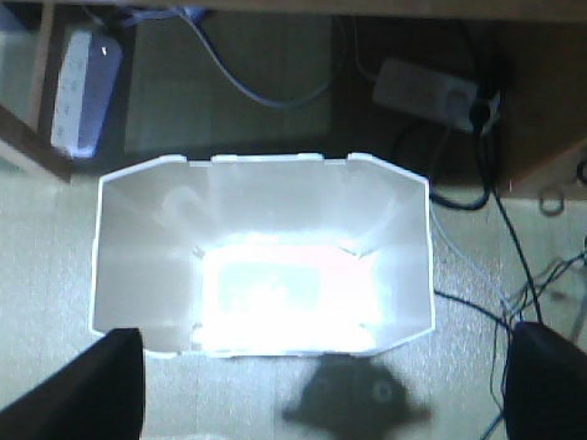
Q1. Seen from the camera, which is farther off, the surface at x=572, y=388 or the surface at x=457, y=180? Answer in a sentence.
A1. The surface at x=457, y=180 sits farther back.

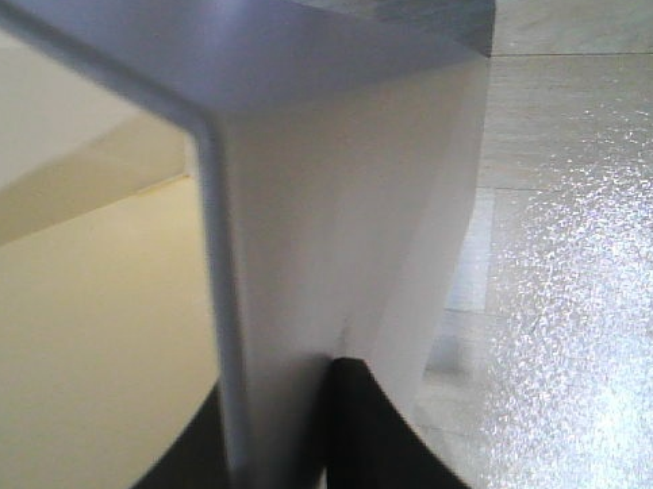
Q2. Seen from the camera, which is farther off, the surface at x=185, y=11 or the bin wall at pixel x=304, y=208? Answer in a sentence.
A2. The surface at x=185, y=11 sits farther back.

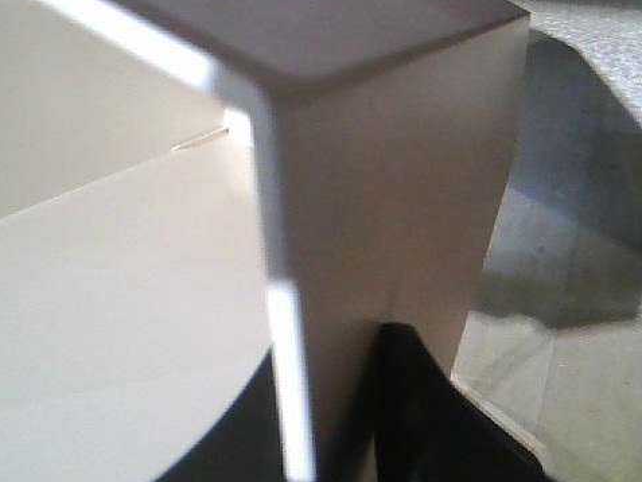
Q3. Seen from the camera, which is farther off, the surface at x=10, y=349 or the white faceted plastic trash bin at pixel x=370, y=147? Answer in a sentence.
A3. The surface at x=10, y=349 sits farther back.

